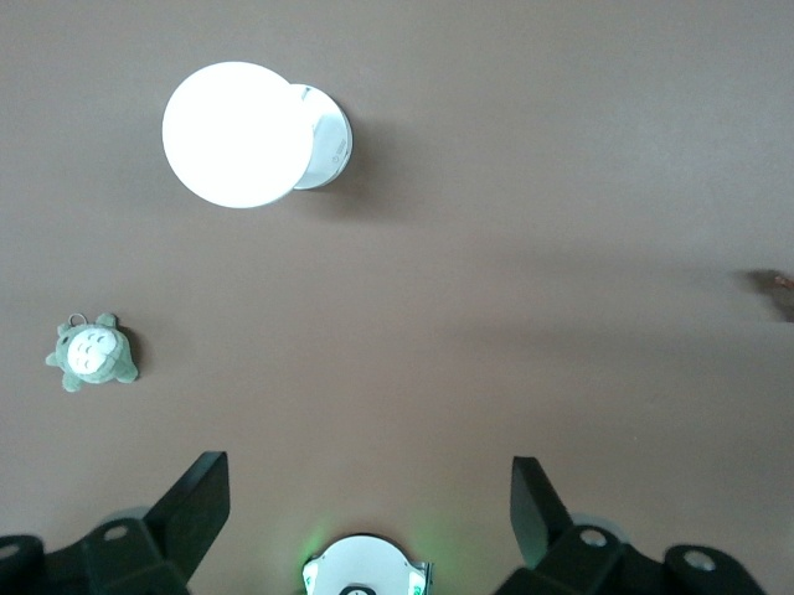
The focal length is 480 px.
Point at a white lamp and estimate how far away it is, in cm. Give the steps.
Location: (254, 135)
Endpoints: (228, 205), (280, 77)
Span in pixels = sqrt((280 - 228)^2 + (205 - 77)^2) = 138 px
Real span ≈ 11.1 cm
Depth = focal length * real span / span in pixels = 480 * 11.1 / 138 = 38.6 cm
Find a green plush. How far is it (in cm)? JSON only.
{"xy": [93, 353], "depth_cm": 60.9}
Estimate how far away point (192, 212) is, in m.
0.620
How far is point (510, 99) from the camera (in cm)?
57.1
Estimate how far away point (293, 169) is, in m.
0.385
